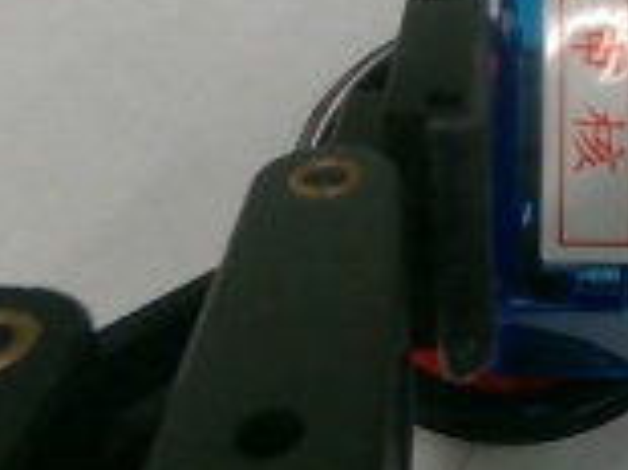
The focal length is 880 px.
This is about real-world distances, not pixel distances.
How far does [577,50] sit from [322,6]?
7.7 cm

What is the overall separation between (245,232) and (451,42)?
0.035 m

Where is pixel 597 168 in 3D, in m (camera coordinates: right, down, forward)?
(0.031, -0.007, 0.092)

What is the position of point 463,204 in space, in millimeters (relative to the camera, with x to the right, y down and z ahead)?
(15, -3, 86)

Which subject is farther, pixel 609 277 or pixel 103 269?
pixel 103 269

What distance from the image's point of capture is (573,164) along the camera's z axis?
9.3 cm

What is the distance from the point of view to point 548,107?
93mm

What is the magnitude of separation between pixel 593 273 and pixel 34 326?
54 millimetres

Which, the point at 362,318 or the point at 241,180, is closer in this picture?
the point at 362,318

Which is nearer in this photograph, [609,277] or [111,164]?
[609,277]

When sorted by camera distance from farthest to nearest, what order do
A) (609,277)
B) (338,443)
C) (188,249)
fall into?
(188,249) > (609,277) > (338,443)

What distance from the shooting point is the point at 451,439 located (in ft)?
0.448

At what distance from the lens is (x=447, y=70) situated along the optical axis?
0.090 metres

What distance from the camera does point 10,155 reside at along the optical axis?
160 mm

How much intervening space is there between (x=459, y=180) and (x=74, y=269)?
0.085m

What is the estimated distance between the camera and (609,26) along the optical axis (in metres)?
0.092

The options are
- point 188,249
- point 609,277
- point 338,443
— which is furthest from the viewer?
point 188,249

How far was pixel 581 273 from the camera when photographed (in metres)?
0.093

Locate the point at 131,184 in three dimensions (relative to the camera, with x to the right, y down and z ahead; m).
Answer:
(-0.029, -0.009, 0.156)

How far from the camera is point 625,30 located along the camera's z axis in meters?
0.092

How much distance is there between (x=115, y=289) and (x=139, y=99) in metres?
0.033

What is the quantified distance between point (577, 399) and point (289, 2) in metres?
0.087

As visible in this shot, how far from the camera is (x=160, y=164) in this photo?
156 mm
